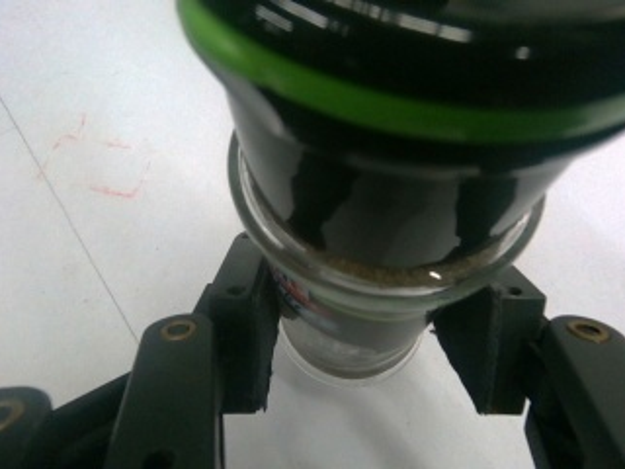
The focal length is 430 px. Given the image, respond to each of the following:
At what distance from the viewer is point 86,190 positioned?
0.167 m

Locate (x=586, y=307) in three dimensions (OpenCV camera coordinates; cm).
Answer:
(9.5, 2.5, 14.4)

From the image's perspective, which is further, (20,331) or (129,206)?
(129,206)

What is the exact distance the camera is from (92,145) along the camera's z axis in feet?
0.582

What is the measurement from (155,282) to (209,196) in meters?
0.039

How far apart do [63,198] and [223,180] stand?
0.062 meters

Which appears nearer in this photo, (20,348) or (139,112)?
(20,348)

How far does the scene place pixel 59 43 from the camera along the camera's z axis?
8.13 inches

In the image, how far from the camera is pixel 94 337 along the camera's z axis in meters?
0.140

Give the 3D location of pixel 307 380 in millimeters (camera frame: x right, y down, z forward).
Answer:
(-1, 46, 134)

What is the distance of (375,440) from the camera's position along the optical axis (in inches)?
4.96

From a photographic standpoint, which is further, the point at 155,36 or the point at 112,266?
the point at 155,36

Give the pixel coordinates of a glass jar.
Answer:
[374, 294]

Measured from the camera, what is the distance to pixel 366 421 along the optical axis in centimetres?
12.8

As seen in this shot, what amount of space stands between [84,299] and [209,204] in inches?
2.16

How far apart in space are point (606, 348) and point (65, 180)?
7.17 inches

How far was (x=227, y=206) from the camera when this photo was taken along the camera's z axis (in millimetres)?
164

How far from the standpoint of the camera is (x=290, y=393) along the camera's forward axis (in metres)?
0.132
